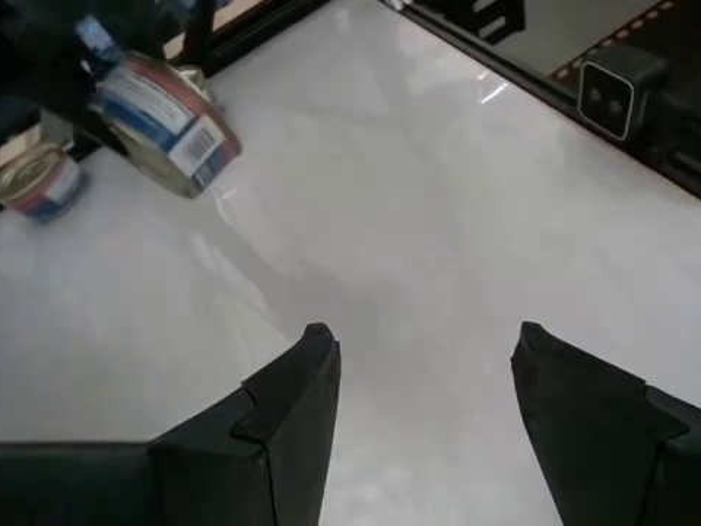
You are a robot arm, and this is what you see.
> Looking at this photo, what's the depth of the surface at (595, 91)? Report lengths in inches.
11.4
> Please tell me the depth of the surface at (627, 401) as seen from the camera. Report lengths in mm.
66
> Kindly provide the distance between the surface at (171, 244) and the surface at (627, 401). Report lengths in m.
0.412
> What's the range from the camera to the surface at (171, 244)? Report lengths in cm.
42.6
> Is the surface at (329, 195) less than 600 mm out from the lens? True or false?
true
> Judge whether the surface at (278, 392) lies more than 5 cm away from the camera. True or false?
true
